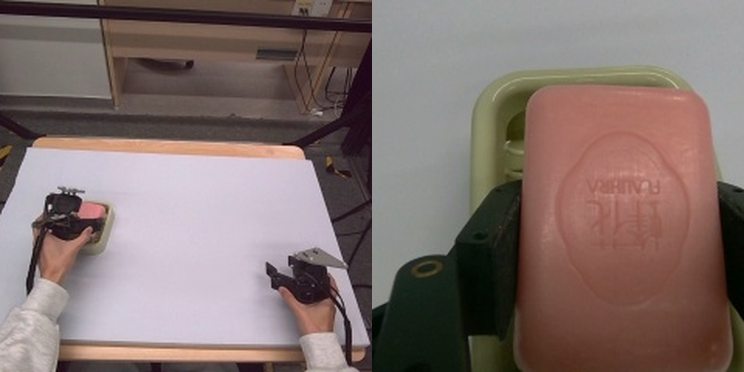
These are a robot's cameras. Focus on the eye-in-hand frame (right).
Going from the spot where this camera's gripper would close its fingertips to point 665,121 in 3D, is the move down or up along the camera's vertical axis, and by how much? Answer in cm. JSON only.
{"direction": "up", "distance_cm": 2.4}

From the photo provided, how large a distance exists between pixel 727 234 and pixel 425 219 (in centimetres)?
11.5

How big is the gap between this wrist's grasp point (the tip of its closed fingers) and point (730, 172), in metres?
0.07

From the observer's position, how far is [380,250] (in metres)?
0.14

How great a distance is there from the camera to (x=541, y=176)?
0.269 ft

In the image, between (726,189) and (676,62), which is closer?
(726,189)

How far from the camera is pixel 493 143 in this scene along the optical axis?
0.12 meters

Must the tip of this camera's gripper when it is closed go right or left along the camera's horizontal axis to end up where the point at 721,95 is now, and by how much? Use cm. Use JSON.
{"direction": "right", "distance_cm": 6.6}

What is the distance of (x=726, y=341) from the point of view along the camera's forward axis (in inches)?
2.91

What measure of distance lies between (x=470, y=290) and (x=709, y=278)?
53mm

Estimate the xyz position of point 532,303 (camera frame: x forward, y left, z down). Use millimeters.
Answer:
(76, 6, 26)

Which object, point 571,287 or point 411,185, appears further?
point 411,185

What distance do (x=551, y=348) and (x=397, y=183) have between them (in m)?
0.11

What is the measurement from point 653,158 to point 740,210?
0.02m

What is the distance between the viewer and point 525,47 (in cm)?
17.4

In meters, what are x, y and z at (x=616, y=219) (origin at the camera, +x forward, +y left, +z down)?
(0.078, -0.014, 0.008)

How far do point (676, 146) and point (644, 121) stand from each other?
1.0cm

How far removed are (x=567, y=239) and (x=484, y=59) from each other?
0.13 m

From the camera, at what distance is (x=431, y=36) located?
6.90 inches

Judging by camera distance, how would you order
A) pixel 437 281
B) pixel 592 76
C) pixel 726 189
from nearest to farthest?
pixel 437 281
pixel 726 189
pixel 592 76

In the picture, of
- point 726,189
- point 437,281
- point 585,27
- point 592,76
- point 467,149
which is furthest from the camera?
point 585,27

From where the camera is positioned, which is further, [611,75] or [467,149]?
[467,149]

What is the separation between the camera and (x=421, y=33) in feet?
0.58

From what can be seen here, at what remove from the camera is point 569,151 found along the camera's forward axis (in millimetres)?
83

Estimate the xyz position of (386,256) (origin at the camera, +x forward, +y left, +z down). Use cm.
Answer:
(13.7, 6.8, 2.8)

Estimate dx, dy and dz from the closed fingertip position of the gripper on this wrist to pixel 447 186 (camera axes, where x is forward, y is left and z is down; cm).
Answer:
(3.5, 6.4, -0.7)

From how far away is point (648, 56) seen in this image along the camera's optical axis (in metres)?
0.17
